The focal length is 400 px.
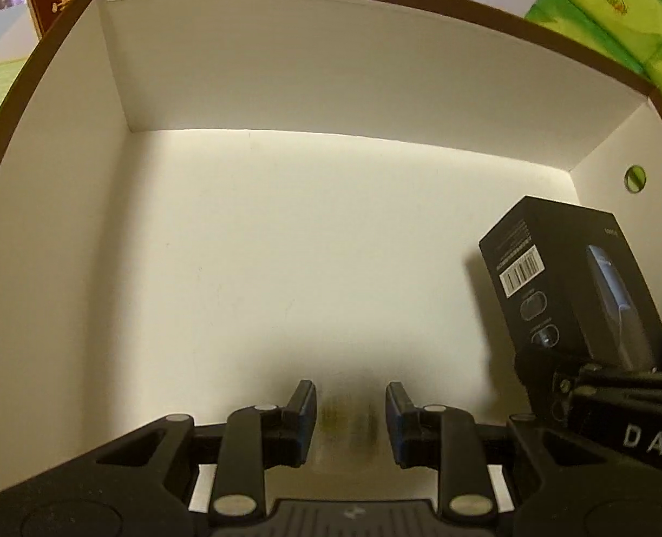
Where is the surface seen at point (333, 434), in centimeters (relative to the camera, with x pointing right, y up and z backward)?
(0.0, -8.0, -18.3)

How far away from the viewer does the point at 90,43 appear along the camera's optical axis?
0.474 ft

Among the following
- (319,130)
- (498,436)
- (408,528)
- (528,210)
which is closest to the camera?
(408,528)

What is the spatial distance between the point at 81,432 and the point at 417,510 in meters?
0.169

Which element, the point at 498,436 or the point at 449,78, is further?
the point at 449,78

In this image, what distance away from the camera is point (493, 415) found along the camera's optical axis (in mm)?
201

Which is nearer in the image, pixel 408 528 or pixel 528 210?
pixel 408 528

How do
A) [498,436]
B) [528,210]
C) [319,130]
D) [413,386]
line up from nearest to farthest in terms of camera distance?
[498,436] → [528,210] → [413,386] → [319,130]

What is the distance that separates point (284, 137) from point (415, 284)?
4.85 inches

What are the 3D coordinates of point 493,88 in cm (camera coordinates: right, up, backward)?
(10.1, 11.6, -22.2)

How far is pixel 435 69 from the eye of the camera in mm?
215

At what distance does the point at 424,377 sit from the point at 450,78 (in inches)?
6.98

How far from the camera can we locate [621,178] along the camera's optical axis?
0.233 metres

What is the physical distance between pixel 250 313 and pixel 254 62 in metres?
0.139

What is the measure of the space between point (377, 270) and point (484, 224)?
8.5 cm

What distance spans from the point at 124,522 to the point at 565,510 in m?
0.073

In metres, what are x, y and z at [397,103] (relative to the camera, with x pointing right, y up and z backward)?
(0.041, 0.106, -0.239)

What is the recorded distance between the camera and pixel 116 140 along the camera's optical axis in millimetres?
205

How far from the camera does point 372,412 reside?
19.1 cm

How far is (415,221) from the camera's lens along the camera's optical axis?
0.242 m

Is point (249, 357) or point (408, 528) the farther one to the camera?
point (249, 357)

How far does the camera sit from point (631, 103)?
206mm

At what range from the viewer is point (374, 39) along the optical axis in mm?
198
